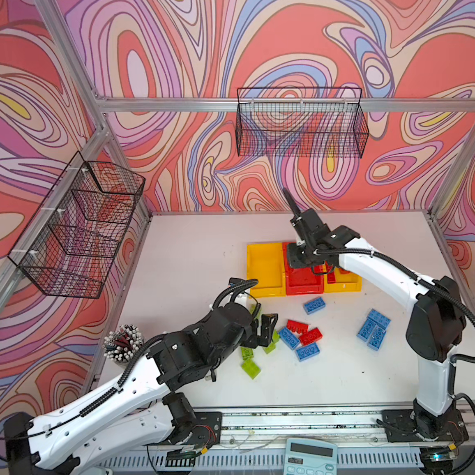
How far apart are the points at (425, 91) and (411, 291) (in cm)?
72.9
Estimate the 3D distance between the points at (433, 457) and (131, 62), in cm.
129.8
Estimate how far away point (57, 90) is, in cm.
78.4
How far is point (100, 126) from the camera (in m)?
0.956
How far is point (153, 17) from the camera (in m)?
0.783
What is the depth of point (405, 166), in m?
1.138
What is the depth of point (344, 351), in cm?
86.9
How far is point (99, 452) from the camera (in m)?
0.502
